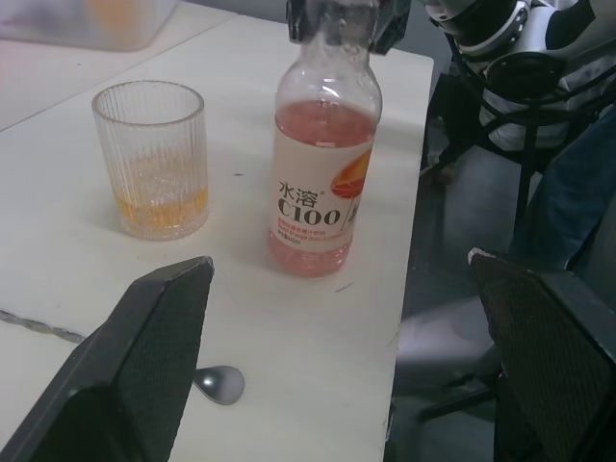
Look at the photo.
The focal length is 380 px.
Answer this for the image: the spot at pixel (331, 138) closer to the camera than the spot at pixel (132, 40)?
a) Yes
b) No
a
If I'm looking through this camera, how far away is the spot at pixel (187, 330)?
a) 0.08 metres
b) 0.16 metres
a
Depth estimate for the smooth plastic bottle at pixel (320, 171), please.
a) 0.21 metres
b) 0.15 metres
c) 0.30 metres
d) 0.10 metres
a
